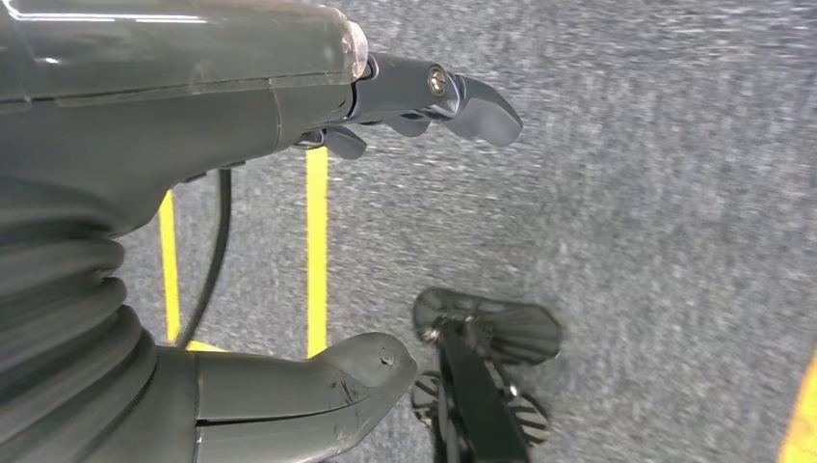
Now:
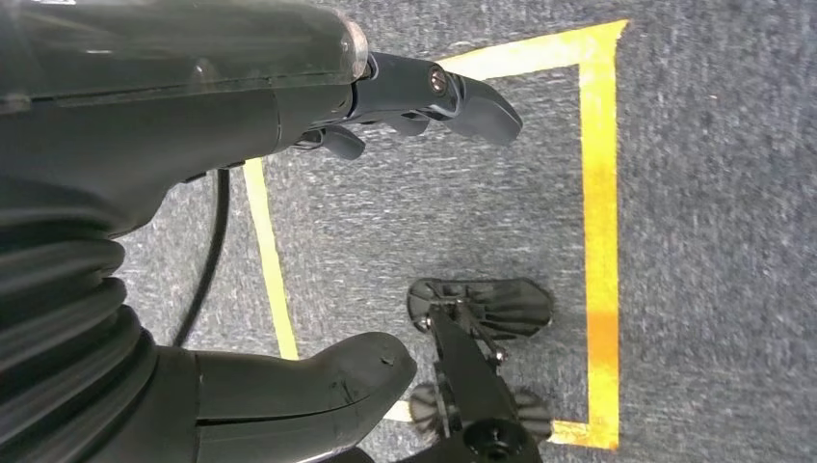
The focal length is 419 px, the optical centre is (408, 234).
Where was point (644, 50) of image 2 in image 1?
out of view
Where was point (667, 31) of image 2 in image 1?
out of view
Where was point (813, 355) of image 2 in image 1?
out of view
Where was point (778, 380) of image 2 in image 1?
out of view
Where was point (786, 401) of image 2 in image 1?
out of view
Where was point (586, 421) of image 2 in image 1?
out of view
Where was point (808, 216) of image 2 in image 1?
out of view
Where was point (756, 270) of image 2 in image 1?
out of view
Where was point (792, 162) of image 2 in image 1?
out of view
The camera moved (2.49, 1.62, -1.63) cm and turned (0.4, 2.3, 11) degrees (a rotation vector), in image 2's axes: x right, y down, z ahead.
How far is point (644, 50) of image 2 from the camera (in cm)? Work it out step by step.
Same point in image 1: out of view, so can't triangulate
Depth by eye ≈ 12.4 cm
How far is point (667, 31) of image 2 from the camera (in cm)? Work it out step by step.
Same point in image 1: out of view, so can't triangulate
Depth by eye ≈ 12.0 cm
